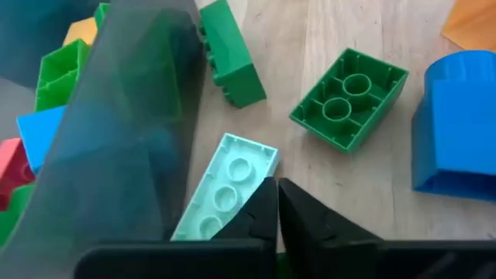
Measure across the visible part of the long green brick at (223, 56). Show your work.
True span: about 2.4 cm
Edge pixels: (209, 62), (246, 47)
Span in the image = sqrt((246 - 209)^2 + (62 - 47)^2) = 40 px
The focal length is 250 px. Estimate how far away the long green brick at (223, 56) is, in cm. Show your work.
Depth = focal length * true span / span in the image = 250 * 2.4 / 40 = 15.0 cm
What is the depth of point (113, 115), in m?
0.095
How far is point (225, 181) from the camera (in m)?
0.131
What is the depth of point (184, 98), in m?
0.152
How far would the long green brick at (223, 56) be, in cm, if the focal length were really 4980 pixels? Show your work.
Depth = focal length * true span / span in the image = 4980 * 2.4 / 40 = 298.8 cm
